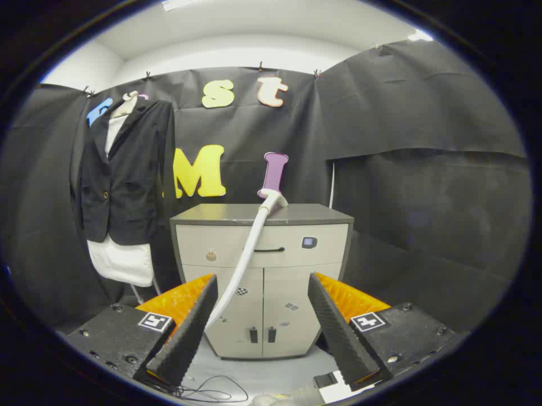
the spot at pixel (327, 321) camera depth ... 0.086 m.
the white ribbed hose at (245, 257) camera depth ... 0.383 m.
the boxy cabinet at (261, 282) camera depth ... 0.461 m.
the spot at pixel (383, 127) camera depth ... 0.580 m.
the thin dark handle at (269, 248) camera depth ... 0.447 m.
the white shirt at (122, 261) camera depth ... 0.425 m.
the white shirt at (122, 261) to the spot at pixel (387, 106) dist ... 1.198 m.
